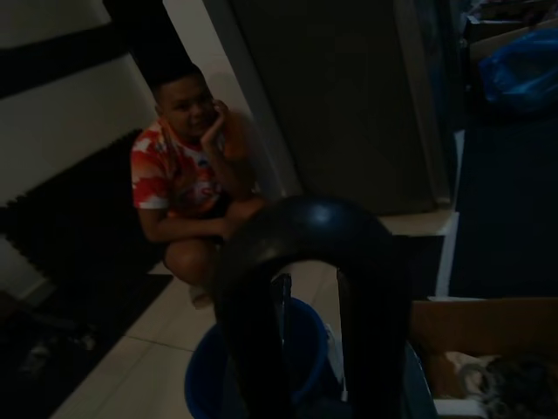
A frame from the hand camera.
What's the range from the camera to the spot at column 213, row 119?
Around 1.114 m
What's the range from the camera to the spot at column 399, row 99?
Around 1.085 m
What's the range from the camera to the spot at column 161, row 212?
Around 1.127 m
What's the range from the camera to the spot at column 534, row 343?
Around 0.696 m
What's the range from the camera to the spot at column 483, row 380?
Around 0.696 m
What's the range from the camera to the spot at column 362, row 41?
Around 1.037 m
